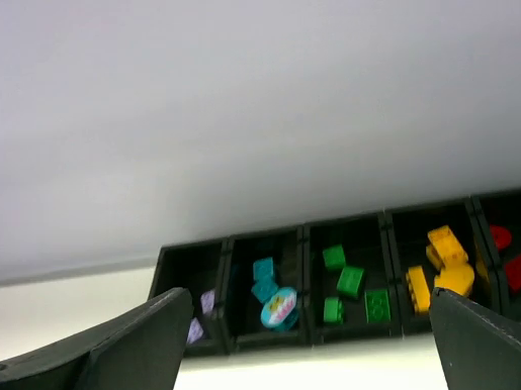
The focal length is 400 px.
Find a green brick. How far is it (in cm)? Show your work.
Position in the image: (333, 312)
Edges: (333, 297), (333, 323)
Span in the image = 323 - 297 = 26 px
Real span ≈ 3.7 cm
Depth = focal length * real span / span in the image = 400 * 3.7 / 26 = 56.9 cm
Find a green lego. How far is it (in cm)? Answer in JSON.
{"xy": [377, 307], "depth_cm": 55.2}
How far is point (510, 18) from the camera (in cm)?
40.8
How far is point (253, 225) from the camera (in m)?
0.679
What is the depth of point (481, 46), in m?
0.432
